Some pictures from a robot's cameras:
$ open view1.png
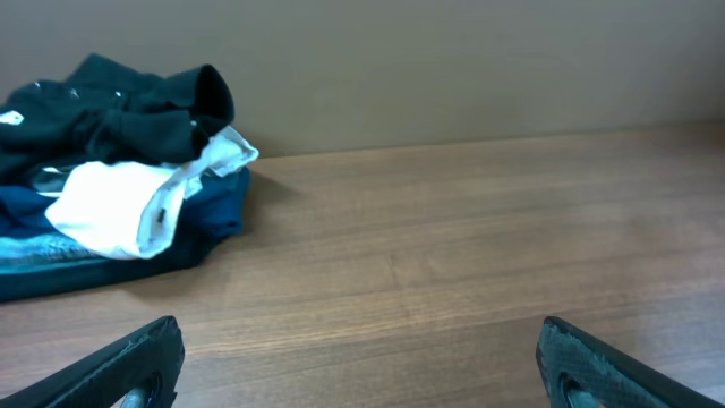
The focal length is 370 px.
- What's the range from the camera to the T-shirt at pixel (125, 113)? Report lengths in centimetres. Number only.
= 33.7
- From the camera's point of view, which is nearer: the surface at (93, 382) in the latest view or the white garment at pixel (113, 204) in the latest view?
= surface at (93, 382) in the latest view
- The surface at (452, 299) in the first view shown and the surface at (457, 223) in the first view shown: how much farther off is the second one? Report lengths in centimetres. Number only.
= 10.2
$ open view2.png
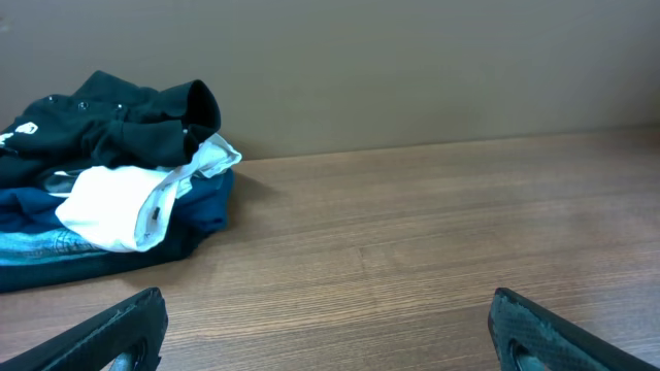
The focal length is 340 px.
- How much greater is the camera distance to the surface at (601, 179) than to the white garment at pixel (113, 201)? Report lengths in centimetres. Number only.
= 19.7
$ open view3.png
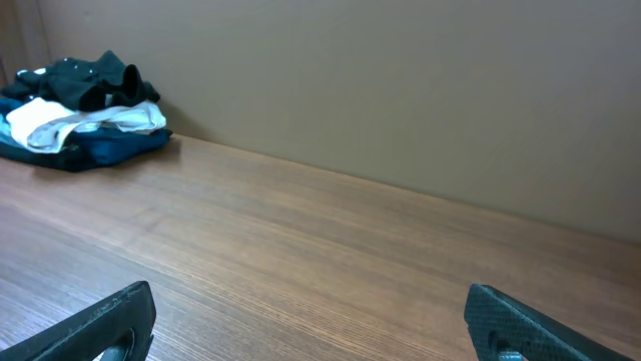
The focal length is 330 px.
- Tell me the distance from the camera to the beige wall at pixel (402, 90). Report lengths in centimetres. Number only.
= 56.3
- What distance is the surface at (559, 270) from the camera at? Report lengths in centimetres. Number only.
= 43.6
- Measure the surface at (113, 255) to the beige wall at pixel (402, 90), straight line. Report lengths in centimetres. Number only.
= 49.2
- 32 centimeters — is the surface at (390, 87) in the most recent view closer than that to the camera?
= No
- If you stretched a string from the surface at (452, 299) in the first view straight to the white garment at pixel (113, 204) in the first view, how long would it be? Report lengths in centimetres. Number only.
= 30.2
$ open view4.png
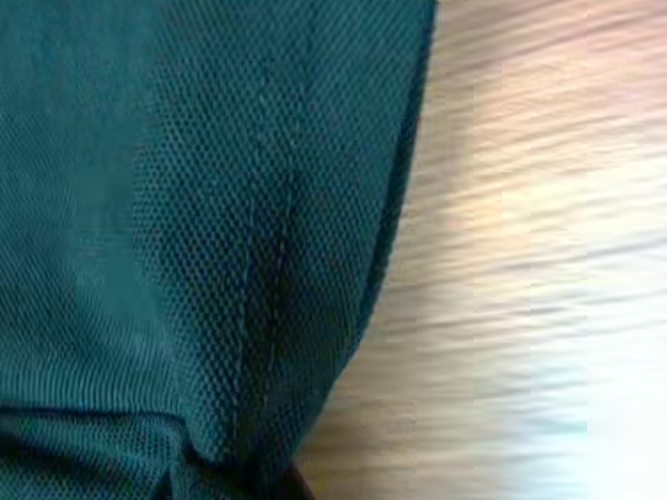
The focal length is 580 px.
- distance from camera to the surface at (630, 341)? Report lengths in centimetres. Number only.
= 9.3
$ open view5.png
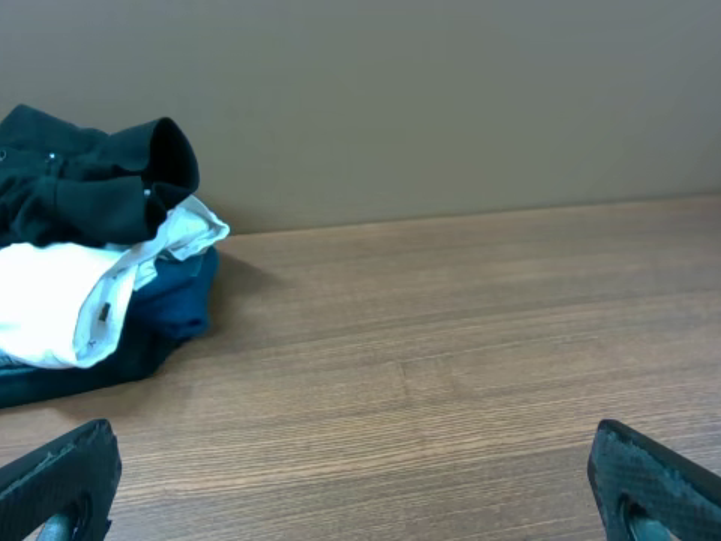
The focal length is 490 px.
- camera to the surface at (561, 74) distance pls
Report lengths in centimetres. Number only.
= 58.2
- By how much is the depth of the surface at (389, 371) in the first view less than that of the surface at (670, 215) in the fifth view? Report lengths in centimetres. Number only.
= 36.1
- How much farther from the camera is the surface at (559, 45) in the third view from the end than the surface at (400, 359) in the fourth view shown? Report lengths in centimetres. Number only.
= 36.4
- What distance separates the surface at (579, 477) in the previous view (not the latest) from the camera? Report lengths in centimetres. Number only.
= 9.6
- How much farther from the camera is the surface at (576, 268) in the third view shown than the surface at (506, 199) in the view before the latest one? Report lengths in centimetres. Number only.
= 35.0
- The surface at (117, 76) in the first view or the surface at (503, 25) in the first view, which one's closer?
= surface at (117, 76) in the first view
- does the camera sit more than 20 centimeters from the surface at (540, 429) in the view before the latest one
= No
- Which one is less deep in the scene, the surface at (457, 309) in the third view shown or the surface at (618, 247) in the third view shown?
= surface at (457, 309) in the third view shown
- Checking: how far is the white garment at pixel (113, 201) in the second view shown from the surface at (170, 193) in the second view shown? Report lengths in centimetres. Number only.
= 5.3
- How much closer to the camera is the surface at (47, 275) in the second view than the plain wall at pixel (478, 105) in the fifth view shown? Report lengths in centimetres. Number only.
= 24.2
